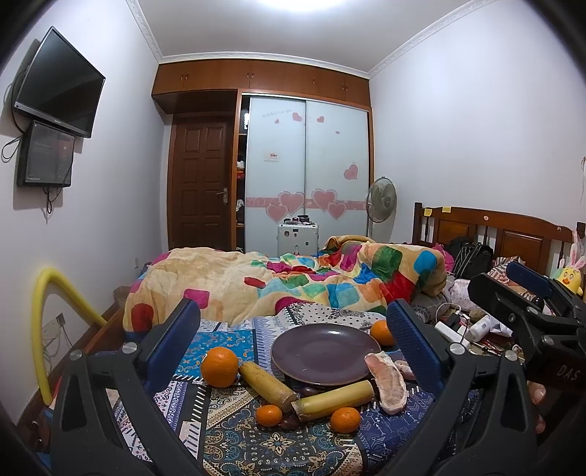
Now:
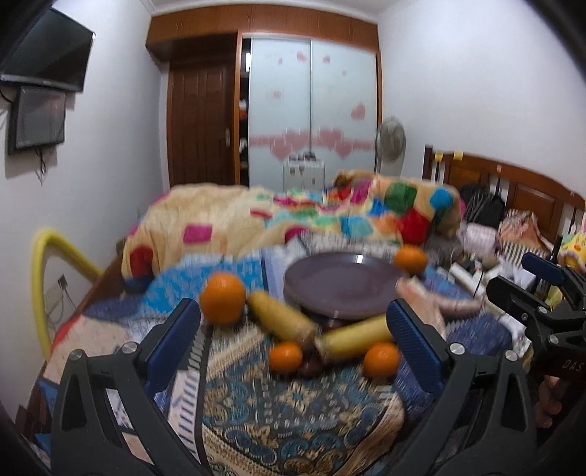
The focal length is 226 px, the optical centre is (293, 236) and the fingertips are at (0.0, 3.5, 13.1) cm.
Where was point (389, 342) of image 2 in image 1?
[351, 407]
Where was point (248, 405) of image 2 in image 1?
[239, 447]
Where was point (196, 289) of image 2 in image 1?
[196, 356]
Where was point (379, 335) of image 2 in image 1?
[345, 400]
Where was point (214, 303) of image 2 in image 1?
[212, 372]
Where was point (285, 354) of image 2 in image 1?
[268, 412]
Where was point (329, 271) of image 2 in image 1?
[311, 344]
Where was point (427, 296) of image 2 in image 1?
[391, 366]
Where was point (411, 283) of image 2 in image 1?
[381, 354]
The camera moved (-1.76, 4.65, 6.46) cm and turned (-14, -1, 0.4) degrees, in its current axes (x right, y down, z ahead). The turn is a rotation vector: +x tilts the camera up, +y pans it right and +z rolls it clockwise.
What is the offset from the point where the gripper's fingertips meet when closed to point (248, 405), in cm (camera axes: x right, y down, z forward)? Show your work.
In image 1: (239, 447)
Lens distortion: too large to triangulate
Estimated depth ≈ 15.4 cm
Right of the camera ≈ -4.0 cm
Down from the camera ≈ 14.9 cm
From the fingertips = (right, down, depth) − fingertips = (-4.0, 14.9, 15.4) − (0.0, 3.5, 13.1) = (-4.0, 11.4, 2.3) cm
If I closed now, would that point be between the fingertips? no
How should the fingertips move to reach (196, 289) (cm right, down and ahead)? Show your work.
In image 1: (196, 356)
Lens distortion: too large to triangulate
Estimated depth ≈ 33.3 cm
Right of the camera ≈ -15.8 cm
Down from the camera ≈ 8.7 cm
From the fingertips = (right, down, depth) − fingertips = (-15.8, 8.7, 33.3) − (0.0, 3.5, 13.1) = (-15.8, 5.2, 20.2) cm
If I closed now, would that point be between the fingertips? no
